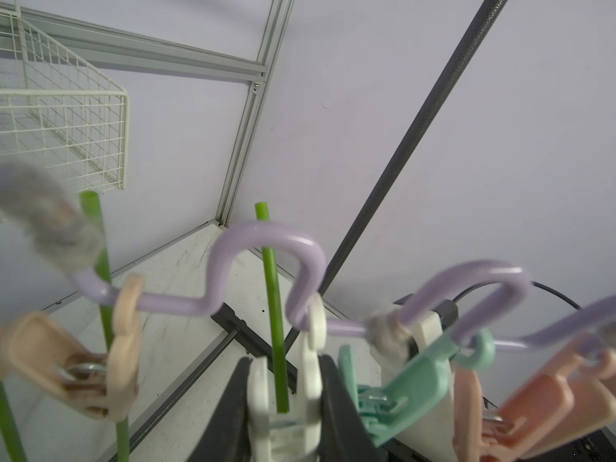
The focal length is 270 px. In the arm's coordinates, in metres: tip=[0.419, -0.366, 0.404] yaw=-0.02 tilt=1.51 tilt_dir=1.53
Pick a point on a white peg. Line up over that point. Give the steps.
White peg: pixel (309, 349)
Going straight down, the gripper lands at: (287, 371)
Gap right in the picture ~ 0.002 m
Gap up in the picture ~ -0.002 m
Picture right, in the arm's axes = (cos(yaw), sin(yaw)) = (cos(-0.02), sin(-0.02)) = (1.000, -0.020)
Picture up, in the arm's axes = (-sin(yaw), cos(yaw)) = (0.020, 1.000)
Move = gap right * picture right + gap up * picture up = 0.002 * (1.000, -0.020) + (-0.002) * (0.020, 1.000) = (0.002, -0.002) m
Target = tip + move = (0.419, -0.366) + (0.002, -0.002) = (0.421, -0.368) m
Distance to move = sqrt(0.002**2 + (-0.002)**2) = 0.003 m
Lined up already (within 0.02 m)? 0.003 < 0.02, so yes
